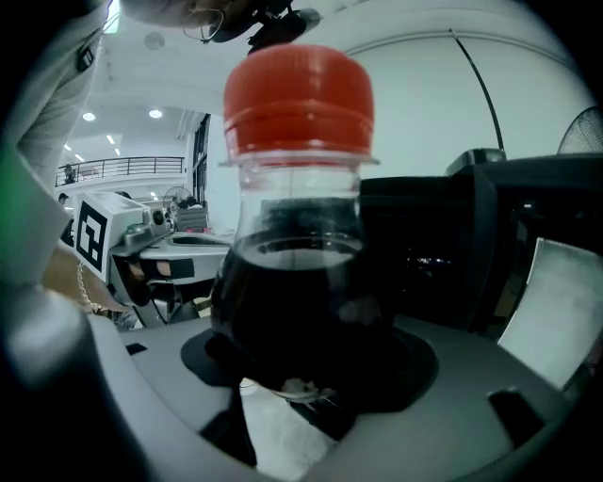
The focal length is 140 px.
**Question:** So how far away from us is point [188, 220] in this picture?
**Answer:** 1.76 metres.

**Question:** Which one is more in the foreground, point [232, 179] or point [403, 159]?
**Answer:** Point [403, 159].

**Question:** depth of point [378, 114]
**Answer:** 0.78 metres.

